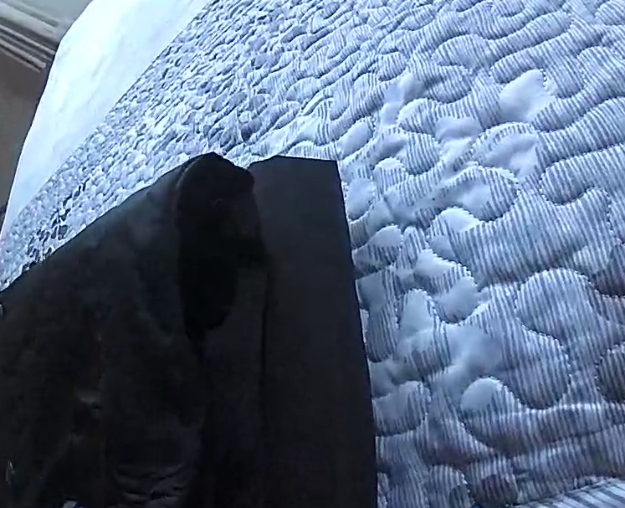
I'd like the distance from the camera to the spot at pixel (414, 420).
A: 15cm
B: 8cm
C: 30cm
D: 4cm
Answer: A: 15cm
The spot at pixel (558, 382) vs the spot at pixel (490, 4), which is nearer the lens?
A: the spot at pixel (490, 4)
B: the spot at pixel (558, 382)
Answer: B: the spot at pixel (558, 382)
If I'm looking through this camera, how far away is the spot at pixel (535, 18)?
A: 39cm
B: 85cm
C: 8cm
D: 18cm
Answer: D: 18cm
